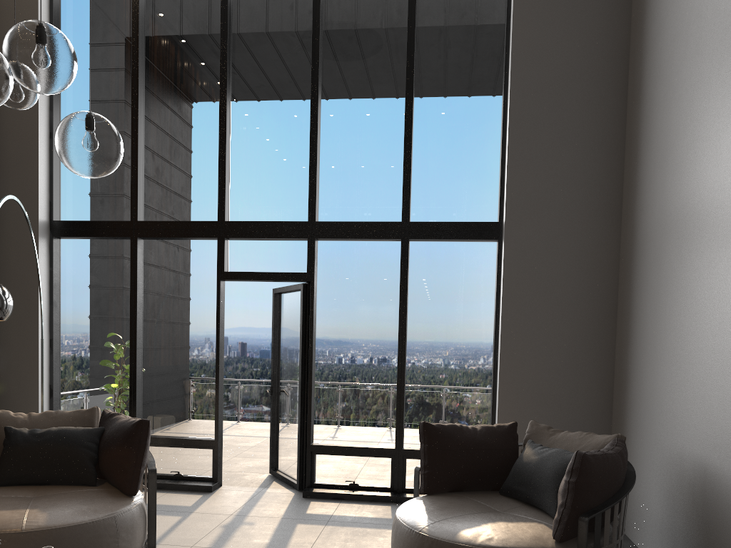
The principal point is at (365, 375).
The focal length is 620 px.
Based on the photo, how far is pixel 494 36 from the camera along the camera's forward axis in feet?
18.1

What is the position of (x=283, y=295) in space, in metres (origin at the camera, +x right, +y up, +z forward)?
(-0.84, 0.82, 6.40)

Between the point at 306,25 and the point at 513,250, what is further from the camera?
the point at 306,25

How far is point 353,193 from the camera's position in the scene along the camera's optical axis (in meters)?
5.74

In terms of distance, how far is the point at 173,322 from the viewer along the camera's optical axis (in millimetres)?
6017

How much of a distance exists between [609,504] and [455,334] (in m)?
2.63

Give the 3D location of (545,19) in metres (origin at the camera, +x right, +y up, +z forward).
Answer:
(1.50, 2.97, 5.21)

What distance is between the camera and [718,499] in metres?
3.25

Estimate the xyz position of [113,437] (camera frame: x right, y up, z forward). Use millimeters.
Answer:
(-1684, -416, 4182)

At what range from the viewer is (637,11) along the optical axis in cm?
497

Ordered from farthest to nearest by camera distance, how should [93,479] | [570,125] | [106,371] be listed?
1. [106,371]
2. [570,125]
3. [93,479]

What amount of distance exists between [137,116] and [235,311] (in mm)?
18111

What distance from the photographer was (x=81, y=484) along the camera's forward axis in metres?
4.19

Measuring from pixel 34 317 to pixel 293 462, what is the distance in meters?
2.80

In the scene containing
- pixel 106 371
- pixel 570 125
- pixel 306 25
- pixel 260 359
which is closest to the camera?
pixel 570 125

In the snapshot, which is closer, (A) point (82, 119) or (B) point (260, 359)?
(A) point (82, 119)

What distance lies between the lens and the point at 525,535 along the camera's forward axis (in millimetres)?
3397

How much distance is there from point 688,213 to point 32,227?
5499 mm

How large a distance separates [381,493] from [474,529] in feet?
7.43

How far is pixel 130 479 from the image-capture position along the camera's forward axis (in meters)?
4.04

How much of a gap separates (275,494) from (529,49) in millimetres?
4459

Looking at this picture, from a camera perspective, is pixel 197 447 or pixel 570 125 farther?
pixel 197 447

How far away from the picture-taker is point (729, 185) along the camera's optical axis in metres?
3.25
